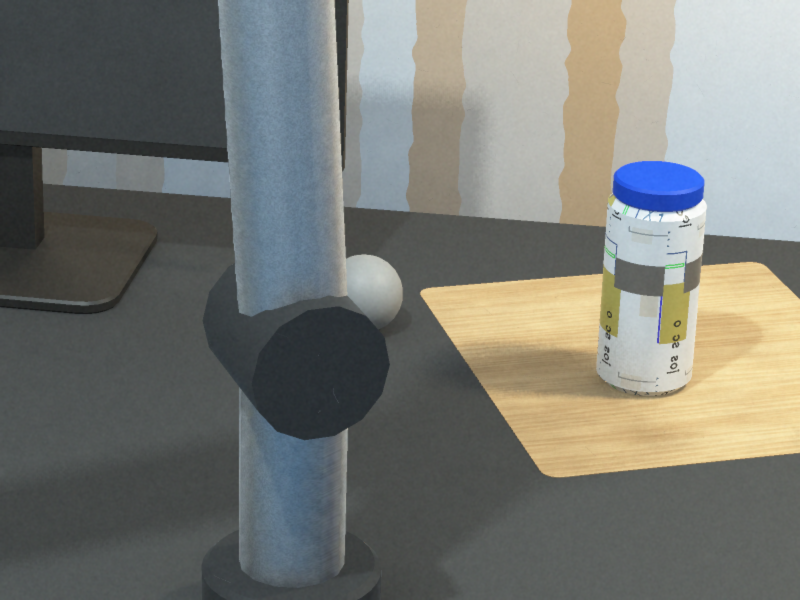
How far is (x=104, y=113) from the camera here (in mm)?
1812

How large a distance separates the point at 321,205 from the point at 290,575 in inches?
8.79

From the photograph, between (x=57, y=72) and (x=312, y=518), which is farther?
(x=57, y=72)

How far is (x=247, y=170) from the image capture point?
1.278m

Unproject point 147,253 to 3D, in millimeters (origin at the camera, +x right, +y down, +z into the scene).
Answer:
(-196, -36, 1890)

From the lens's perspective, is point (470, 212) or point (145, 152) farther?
point (470, 212)

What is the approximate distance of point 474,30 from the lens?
214.3 centimetres

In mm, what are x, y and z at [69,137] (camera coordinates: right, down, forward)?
(-248, -122, 1825)

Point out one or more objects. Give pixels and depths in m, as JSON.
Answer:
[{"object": "jar", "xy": [651, 277], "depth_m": 1.652}]

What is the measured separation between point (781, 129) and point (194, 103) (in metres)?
0.596

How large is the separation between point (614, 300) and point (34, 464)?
410mm

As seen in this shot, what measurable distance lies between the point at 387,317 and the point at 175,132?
0.215 m

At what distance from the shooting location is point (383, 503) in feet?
5.060

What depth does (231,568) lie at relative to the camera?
54.85 inches

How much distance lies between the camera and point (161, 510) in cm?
152.5

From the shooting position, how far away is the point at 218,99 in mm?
1795

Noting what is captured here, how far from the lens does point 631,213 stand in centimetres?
164.2

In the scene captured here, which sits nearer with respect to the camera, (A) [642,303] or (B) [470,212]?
(A) [642,303]
